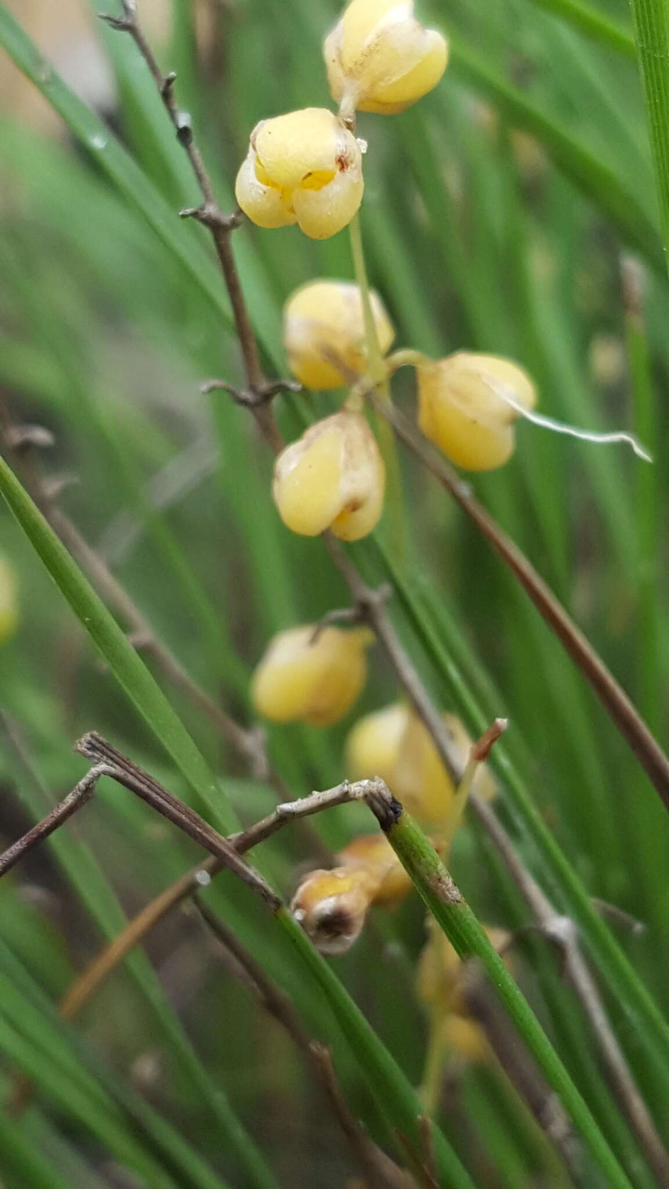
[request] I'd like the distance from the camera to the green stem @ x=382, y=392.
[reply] approximately 4.4 cm
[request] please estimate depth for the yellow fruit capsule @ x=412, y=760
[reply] approximately 4.9 cm
